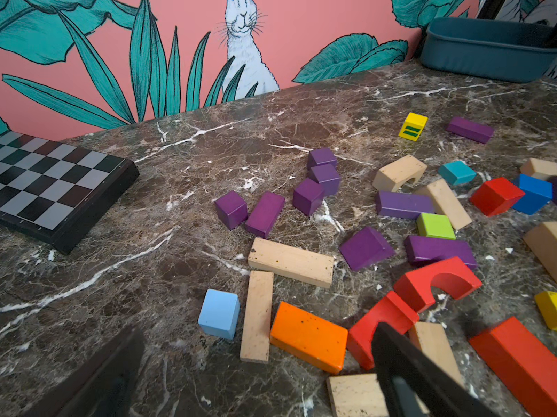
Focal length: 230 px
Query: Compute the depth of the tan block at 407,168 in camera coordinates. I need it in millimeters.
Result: ~309 millimeters
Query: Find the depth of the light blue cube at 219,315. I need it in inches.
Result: ~8.0 inches
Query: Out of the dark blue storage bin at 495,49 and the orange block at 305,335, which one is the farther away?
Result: the dark blue storage bin
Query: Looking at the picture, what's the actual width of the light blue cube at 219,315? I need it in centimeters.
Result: ~3.2 centimeters
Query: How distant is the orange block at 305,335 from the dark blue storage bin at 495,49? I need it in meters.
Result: ~0.654 meters
